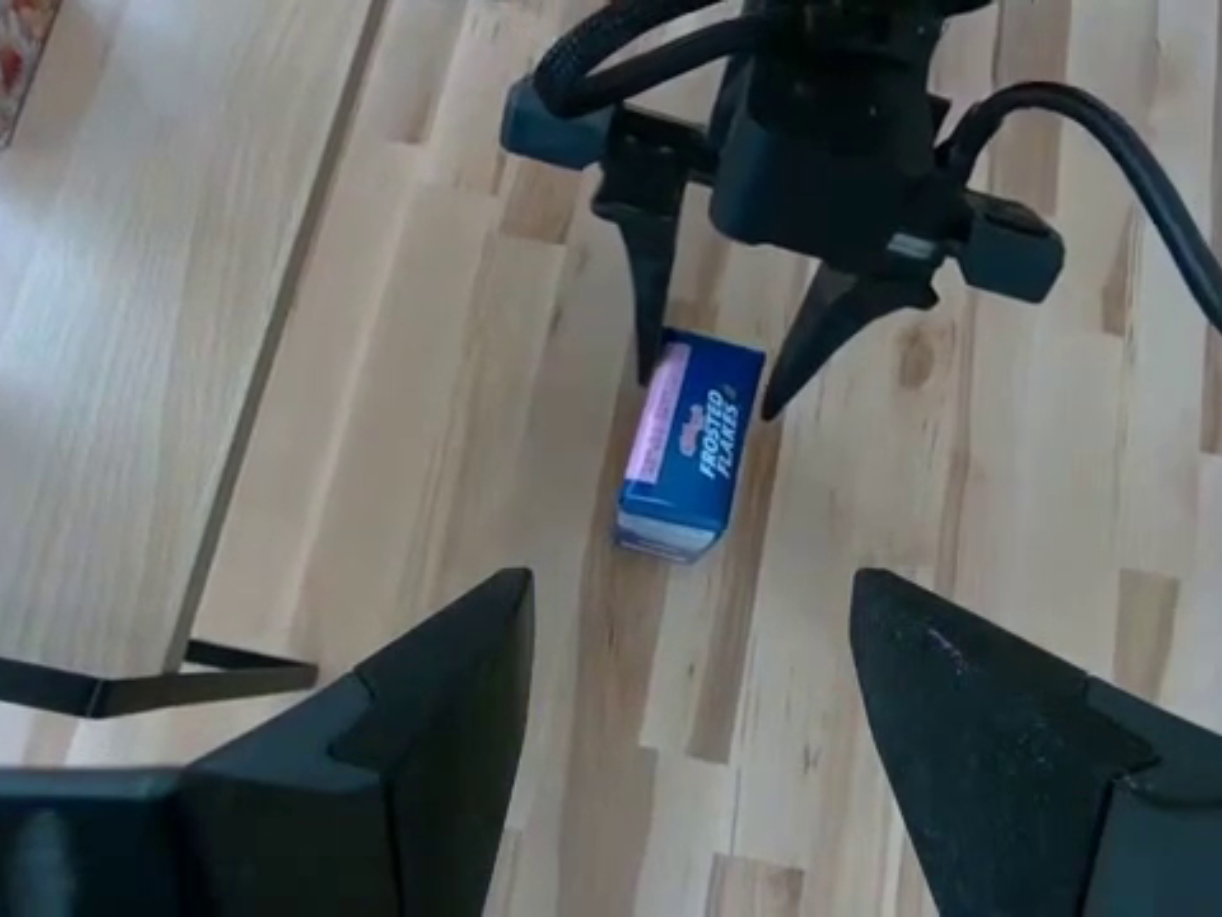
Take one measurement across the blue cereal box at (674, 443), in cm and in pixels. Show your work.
True size ~ 3.8 cm
Edges: (638, 434), (739, 461)
Size in pixels = sqrt((739 - 638)**2 + (461 - 434)**2) = 105 px
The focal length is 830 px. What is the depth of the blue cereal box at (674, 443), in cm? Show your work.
Distance from the camera = focal length * true size / size in pixels = 830 * 3.8 / 105 = 30.0 cm
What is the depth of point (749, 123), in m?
0.224
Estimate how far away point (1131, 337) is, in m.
0.450
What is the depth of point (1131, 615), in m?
0.418
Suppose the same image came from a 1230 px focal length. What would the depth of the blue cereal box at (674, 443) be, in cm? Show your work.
Distance from the camera = focal length * true size / size in pixels = 1230 * 3.8 / 105 = 44.5 cm
